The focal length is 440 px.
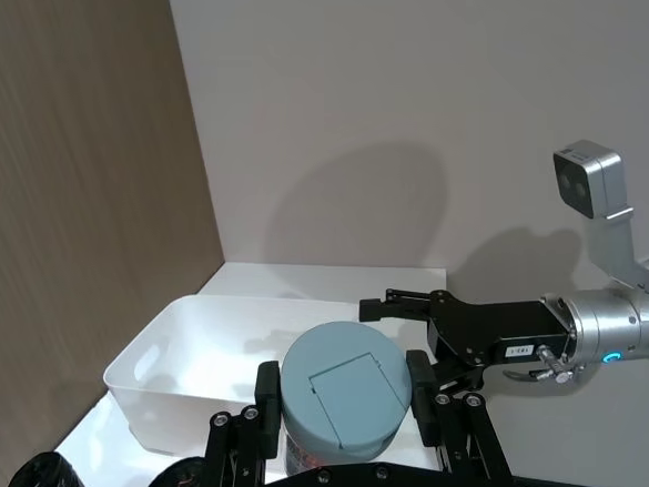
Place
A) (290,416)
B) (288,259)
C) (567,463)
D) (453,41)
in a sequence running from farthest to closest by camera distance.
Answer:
(567,463) → (288,259) → (453,41) → (290,416)

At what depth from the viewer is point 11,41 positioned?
48.1 cm

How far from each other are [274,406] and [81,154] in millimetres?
545

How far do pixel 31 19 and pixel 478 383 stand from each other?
24.06 inches

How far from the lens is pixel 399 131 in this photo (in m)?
0.763

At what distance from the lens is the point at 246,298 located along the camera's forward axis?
631 mm

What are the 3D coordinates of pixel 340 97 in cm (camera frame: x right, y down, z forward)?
(2.7, -25.6, 75.6)

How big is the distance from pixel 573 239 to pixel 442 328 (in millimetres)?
582

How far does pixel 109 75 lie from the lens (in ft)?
2.041

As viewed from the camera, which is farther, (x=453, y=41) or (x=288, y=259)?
(x=288, y=259)

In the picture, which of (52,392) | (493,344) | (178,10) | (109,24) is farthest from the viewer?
(178,10)

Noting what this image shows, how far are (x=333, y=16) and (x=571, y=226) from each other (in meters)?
0.552

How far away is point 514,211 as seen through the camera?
0.784 metres

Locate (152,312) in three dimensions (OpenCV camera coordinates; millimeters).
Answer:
(-290, 116, 739)

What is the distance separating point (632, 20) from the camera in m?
0.614

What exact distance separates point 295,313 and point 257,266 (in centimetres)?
34.8

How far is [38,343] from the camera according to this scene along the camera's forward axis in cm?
53.3

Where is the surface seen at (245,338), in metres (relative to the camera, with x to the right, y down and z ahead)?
(-0.118, 0.143, 0.662)

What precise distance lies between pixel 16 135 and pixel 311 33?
1.506 ft

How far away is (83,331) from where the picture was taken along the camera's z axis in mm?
600

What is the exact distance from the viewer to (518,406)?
1015mm

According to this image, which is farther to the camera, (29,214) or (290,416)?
(29,214)

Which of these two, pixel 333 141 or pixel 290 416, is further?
pixel 333 141
